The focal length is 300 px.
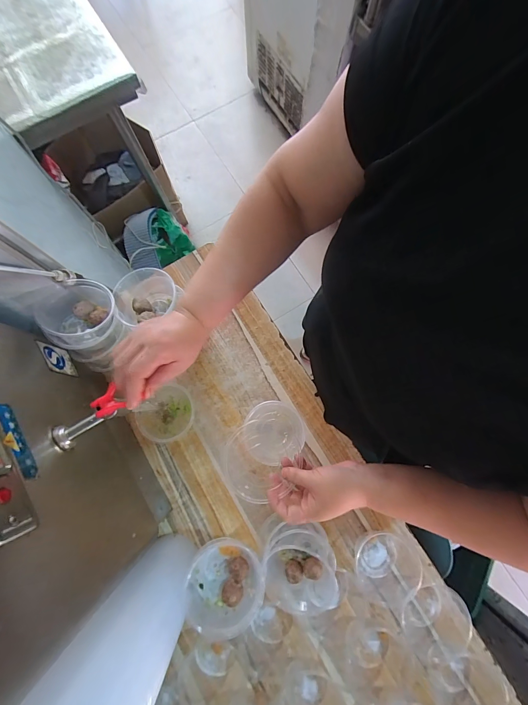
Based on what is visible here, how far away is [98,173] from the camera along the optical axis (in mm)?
1405

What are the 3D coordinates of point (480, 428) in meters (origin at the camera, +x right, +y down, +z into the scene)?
(0.245, 0.086, 0.338)

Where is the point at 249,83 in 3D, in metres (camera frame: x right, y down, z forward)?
(-0.093, -1.745, 1.943)

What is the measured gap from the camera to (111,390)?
342 millimetres

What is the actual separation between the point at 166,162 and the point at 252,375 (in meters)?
1.67

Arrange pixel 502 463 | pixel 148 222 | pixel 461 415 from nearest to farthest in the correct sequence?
pixel 502 463, pixel 461 415, pixel 148 222

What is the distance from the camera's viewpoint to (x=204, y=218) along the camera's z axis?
1540 millimetres

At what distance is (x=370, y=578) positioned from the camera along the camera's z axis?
54.9cm

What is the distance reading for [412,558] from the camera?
547mm

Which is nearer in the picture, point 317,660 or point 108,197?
point 317,660

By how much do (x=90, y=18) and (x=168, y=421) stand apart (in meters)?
1.02

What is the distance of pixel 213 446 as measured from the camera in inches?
23.29

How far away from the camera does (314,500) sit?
15.26 inches

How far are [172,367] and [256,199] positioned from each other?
8.44 inches

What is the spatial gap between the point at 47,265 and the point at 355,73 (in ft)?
1.61

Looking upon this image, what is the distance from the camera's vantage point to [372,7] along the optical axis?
2.392ft

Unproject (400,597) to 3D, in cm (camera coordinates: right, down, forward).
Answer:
(24.0, 43.0, 52.6)

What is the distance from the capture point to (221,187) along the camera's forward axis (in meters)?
1.65

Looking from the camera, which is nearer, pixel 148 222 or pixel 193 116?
pixel 148 222

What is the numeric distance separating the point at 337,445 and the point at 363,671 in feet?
1.23

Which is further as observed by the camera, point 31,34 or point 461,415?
point 31,34

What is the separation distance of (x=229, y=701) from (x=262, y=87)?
8.017 ft

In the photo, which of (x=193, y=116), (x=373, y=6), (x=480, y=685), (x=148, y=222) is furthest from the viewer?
(x=193, y=116)
